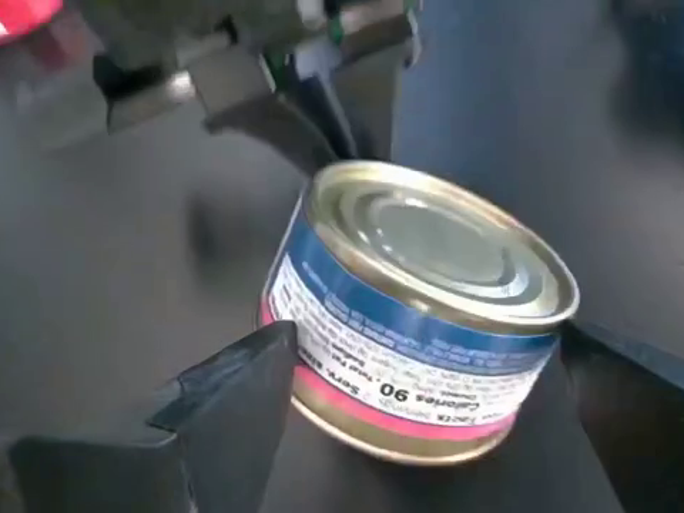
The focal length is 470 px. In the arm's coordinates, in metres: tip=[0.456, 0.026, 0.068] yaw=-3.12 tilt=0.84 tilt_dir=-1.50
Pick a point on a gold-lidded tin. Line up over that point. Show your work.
Gold-lidded tin: at (425, 291)
Where the gripper would land: (435, 336)
Offset right in the image: about -0.003 m
Offset up in the image: about 0.003 m
Image right, in the arm's axes = (cos(yaw), sin(yaw)) = (cos(-3.12), sin(-3.12)) = (-1.000, -0.022)
Image up, in the arm's axes = (-sin(yaw), cos(yaw)) = (0.022, -1.000)
Move = offset right * image right + offset up * image up = -0.003 * (-1.000, -0.022) + 0.003 * (0.022, -1.000) = (0.003, -0.003) m
Target = tip + move = (0.456, 0.026) + (0.003, -0.003) = (0.459, 0.023) m
Length of the move = sqrt(0.003^2 + (-0.003)^2) = 0.004 m
Already lined up (within 0.02 m)? 0.004 < 0.02, so yes
